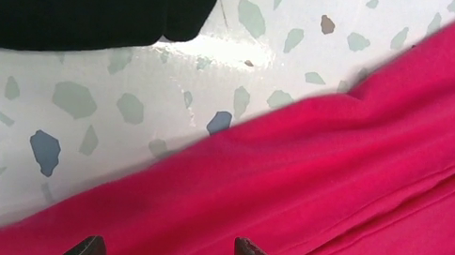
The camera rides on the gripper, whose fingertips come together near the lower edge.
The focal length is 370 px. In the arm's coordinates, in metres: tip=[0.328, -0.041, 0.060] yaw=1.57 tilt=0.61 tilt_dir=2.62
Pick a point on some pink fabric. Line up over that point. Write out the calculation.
Pink fabric: at (354, 185)
Going straight down, the gripper lands at: (142, 204)
Offset right in the image ≈ 0.141 m
Offset up in the image ≈ -0.006 m, ignoring height (the point only appears above the landing spot because of the viewpoint)
Image right, in the arm's axes = (cos(yaw), sin(yaw)) = (cos(1.57), sin(1.57)) = (0.001, 1.000)
Image up, in the arm's axes = (-sin(yaw), cos(yaw)) = (-1.000, 0.001)
Move = offset right * image right + offset up * image up = 0.141 * (0.001, 1.000) + (-0.006) * (-1.000, 0.001) = (0.006, 0.141) m
Target = tip + move = (0.328, -0.041) + (0.006, 0.141) = (0.334, 0.100) m
Length of the move = sqrt(0.006^2 + 0.141^2) = 0.141 m
Lined up already (within 0.02 m)? 0.141 >= 0.02, so no
